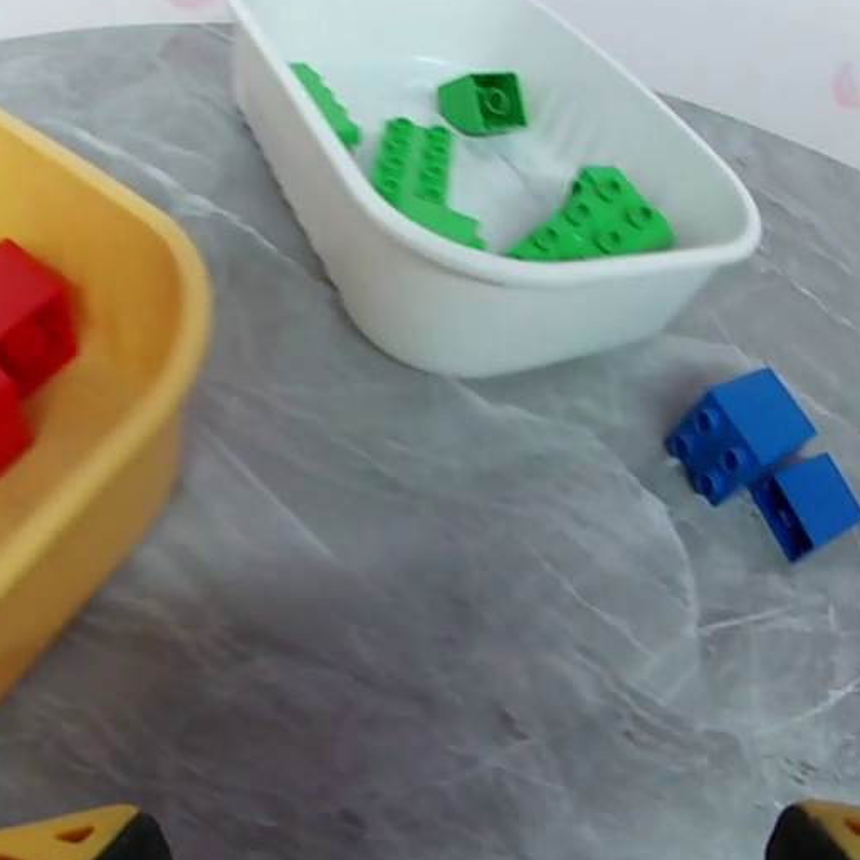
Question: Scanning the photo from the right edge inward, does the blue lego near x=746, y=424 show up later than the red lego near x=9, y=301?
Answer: no

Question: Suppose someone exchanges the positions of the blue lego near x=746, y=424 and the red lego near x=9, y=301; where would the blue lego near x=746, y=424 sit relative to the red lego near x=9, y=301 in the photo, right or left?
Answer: left

